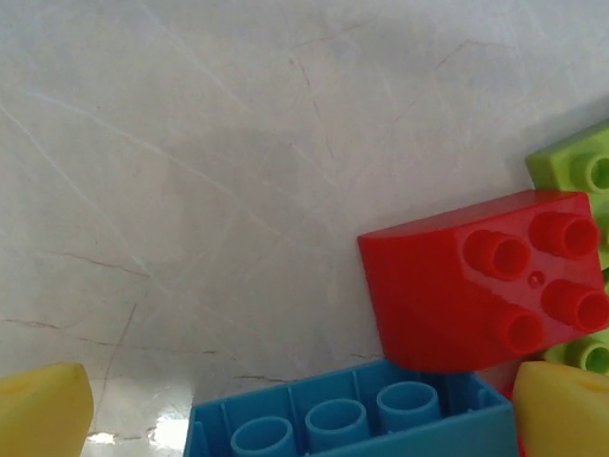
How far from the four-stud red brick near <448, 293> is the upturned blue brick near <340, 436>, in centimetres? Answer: approx. 3.6 cm
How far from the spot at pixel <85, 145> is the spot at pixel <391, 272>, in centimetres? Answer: approx. 7.3 cm
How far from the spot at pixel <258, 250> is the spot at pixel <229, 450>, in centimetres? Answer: approx. 4.4 cm
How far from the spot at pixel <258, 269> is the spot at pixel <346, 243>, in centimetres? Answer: approx. 2.2 cm
